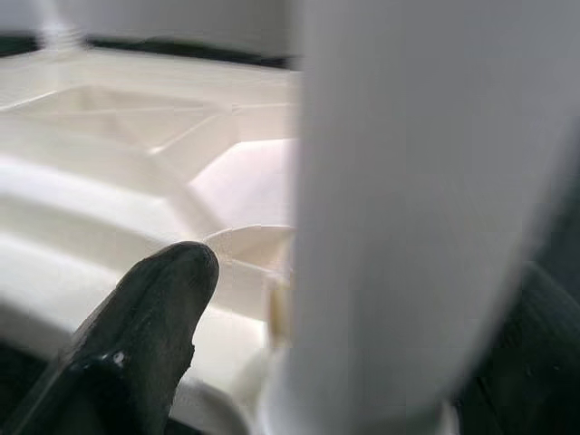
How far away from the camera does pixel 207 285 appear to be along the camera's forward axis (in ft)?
0.307

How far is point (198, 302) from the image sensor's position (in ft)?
0.292

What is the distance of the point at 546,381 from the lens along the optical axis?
0.184ft

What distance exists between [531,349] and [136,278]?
7.0cm

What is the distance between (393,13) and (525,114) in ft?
0.058

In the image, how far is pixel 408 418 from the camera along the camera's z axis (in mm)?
63

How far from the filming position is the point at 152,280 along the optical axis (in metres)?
0.068

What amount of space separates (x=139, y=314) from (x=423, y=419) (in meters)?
0.058

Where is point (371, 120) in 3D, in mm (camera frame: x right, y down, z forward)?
(9, -10, 40)

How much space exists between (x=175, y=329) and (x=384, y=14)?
6.6cm

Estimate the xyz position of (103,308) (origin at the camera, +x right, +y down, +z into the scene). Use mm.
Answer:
(-33, 17, 64)

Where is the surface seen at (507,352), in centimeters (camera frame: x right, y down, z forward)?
(3.7, 2.4, 6.2)

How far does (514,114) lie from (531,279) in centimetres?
3.7

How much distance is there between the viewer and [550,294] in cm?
6.1

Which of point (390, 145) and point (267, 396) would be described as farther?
point (267, 396)

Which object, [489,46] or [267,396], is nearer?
[489,46]

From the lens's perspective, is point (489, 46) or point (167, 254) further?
point (167, 254)

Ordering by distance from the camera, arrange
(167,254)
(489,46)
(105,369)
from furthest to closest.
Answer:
(167,254)
(105,369)
(489,46)

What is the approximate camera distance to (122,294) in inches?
2.61

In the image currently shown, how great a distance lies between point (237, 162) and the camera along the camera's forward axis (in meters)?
0.271

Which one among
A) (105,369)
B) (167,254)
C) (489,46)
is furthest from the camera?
(167,254)

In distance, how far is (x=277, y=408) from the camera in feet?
0.215
